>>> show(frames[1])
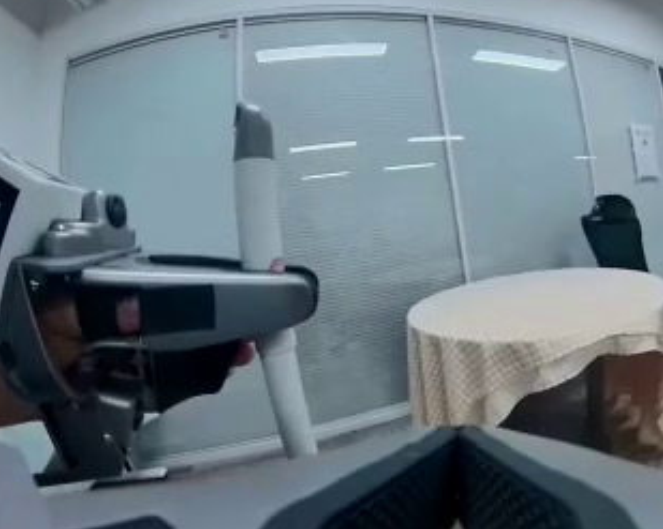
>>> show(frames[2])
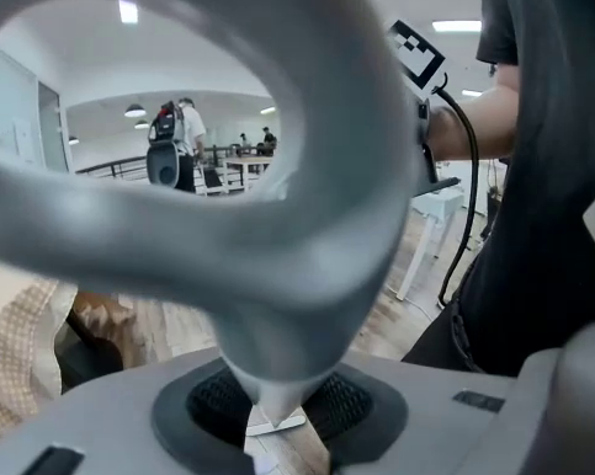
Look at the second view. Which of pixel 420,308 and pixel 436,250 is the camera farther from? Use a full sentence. Between pixel 436,250 and pixel 420,308, the one that lies farther from the camera is pixel 436,250.
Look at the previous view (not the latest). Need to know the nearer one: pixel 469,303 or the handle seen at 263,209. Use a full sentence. The nearer to the camera, of pixel 469,303 and the handle seen at 263,209, is the handle seen at 263,209.
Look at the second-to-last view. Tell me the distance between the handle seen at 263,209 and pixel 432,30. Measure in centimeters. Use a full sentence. Taking depth into account, the handle seen at 263,209 and pixel 432,30 are 210 centimetres apart.
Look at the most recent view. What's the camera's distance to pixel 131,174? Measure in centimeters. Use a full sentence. The range from the camera to pixel 131,174 is 290 centimetres.
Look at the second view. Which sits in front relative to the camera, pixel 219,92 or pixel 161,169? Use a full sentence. Comparing pixel 219,92 and pixel 161,169, the smaller distance from the camera belongs to pixel 161,169.
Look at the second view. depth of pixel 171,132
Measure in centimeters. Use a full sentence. The estimated depth of pixel 171,132 from the camera is 131 centimetres.
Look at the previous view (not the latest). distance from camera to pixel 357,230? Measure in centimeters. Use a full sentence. Pixel 357,230 is at a depth of 174 centimetres.
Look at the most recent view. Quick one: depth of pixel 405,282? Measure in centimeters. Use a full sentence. Measured from the camera, pixel 405,282 is 122 centimetres away.
